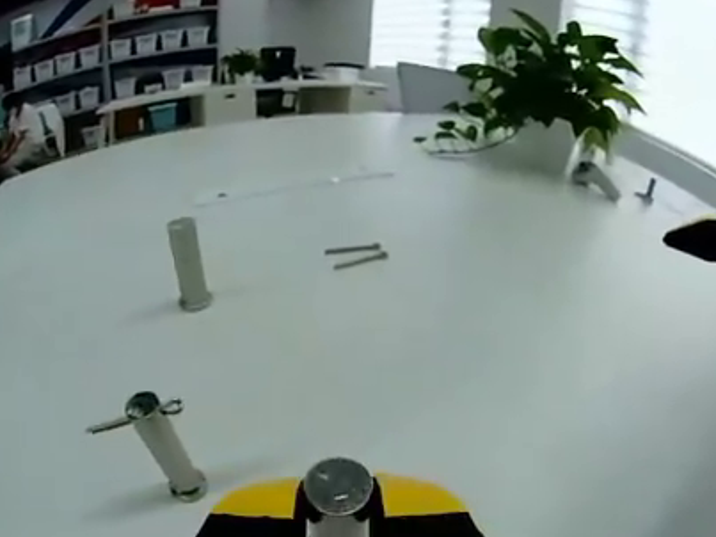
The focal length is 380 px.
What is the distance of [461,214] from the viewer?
17.47 inches

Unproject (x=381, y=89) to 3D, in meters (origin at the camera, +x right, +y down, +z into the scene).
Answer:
(0.219, -1.560, 3.020)

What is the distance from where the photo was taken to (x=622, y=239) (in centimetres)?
46.6

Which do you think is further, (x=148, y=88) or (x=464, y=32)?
(x=148, y=88)

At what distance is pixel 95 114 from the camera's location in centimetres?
365.6

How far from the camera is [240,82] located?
2859 millimetres

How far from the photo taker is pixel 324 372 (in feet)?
0.697

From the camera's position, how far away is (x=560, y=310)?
288mm

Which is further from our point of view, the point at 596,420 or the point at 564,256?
the point at 564,256

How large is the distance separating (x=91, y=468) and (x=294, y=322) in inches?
6.24

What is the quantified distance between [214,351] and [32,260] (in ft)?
0.934

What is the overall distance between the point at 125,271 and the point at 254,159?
365 mm

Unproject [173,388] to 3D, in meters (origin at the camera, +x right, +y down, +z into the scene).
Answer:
(-0.106, 0.067, 0.189)

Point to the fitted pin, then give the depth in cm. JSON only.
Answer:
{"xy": [164, 448], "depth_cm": 11.5}

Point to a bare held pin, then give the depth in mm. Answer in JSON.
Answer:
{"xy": [338, 516], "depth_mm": 88}

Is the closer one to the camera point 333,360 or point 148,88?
point 333,360

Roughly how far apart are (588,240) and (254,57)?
314.4 cm

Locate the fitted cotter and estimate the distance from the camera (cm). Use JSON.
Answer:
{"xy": [132, 416], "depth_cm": 10.3}

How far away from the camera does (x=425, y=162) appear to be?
25.42 inches

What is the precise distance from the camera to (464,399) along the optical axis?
0.202 meters
